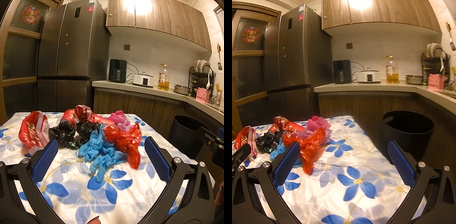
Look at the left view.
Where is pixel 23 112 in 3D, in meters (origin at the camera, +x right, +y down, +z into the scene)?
(-0.508, 0.008, 0.449)

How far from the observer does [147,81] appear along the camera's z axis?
1.127m

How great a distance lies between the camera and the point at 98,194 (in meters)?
0.161

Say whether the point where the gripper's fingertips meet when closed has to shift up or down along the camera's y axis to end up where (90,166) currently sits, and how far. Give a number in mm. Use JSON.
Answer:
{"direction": "down", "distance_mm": 87}

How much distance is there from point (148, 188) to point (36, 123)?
35.8cm

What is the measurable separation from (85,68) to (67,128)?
0.708 meters

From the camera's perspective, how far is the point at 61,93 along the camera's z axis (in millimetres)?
969

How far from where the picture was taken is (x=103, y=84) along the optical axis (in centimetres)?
98.7

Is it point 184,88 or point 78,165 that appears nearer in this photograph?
point 78,165

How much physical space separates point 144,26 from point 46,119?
133.8 centimetres

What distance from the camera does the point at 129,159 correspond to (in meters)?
0.260

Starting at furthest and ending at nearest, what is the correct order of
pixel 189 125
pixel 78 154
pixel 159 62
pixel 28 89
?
pixel 159 62
pixel 28 89
pixel 189 125
pixel 78 154

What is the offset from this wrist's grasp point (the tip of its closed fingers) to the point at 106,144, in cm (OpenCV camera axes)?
(-0.1, 5.6, 14.1)

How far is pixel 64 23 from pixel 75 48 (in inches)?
15.39

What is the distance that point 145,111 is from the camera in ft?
3.293

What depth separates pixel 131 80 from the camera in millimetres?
1386

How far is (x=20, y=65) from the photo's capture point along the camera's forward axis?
0.766 metres

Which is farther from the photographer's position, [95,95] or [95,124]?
[95,95]

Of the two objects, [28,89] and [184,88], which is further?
[184,88]

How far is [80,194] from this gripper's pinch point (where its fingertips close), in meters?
0.138

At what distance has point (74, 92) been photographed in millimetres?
943

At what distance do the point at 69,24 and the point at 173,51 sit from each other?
4.705 ft

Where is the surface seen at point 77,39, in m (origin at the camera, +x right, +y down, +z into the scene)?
(-0.311, -0.683, 0.771)

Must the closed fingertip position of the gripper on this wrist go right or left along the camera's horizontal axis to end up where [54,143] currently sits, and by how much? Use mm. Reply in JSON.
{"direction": "left", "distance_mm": 45}

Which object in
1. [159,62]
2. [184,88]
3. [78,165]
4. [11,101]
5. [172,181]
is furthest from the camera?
[159,62]

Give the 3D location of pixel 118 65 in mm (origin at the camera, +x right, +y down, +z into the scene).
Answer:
(91, -573, 1212)

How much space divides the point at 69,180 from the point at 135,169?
0.552ft
